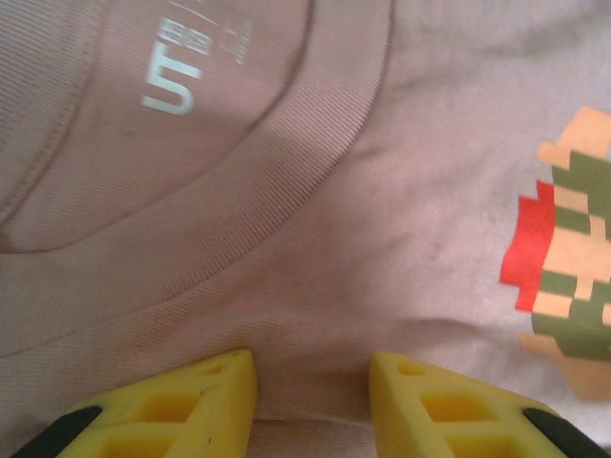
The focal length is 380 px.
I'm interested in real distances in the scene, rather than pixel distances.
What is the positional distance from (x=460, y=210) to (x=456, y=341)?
38 millimetres

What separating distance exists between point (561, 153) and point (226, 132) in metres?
0.10

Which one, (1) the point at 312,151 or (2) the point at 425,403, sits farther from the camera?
(1) the point at 312,151

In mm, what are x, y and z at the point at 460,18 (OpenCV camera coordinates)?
(48, -65, 115)

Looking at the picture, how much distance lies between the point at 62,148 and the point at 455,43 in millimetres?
112

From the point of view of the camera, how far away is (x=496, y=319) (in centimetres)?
11.1

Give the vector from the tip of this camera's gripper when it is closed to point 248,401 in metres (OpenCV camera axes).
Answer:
(-0.014, 0.006, -0.004)

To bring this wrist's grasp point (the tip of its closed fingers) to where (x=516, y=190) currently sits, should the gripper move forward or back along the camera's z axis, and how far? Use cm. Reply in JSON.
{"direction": "forward", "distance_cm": 2.1}

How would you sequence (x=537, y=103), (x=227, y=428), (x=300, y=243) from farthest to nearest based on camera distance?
(x=537, y=103) → (x=300, y=243) → (x=227, y=428)

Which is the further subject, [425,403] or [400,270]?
[400,270]

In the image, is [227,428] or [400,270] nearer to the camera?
[227,428]

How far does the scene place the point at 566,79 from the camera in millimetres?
123

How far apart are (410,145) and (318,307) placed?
2.09 inches

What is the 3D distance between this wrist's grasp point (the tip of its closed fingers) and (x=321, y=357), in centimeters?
0.5

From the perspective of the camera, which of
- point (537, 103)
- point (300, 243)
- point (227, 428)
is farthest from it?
point (537, 103)

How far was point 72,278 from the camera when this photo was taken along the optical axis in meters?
0.09

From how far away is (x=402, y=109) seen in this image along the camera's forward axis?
0.11 meters

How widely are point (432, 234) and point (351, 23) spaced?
0.06 metres

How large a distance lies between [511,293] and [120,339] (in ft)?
0.35

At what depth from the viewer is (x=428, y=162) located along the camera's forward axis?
0.358 ft

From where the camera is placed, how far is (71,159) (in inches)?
3.39

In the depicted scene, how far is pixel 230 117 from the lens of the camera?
0.10m

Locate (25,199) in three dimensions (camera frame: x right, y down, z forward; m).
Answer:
(-0.062, -0.007, 0.084)

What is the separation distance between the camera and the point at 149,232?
9.0 cm

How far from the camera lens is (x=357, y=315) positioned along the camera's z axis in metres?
0.10

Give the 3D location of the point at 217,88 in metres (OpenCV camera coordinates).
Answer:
(-0.022, -0.036, 0.094)

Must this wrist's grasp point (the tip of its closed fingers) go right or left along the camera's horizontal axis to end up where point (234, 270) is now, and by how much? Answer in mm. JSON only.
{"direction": "left", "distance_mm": 18}
